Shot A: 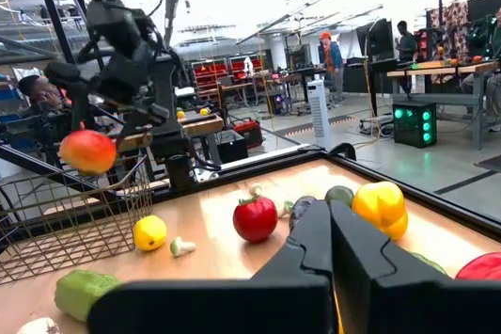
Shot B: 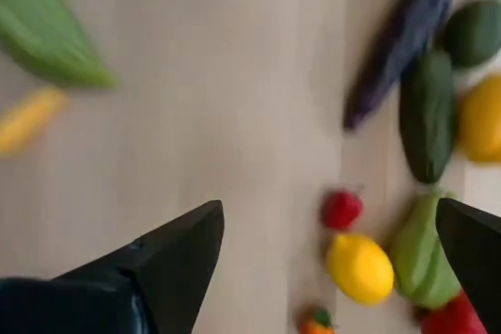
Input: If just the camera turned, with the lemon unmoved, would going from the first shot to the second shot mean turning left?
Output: yes
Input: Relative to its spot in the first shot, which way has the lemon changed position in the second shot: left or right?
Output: right
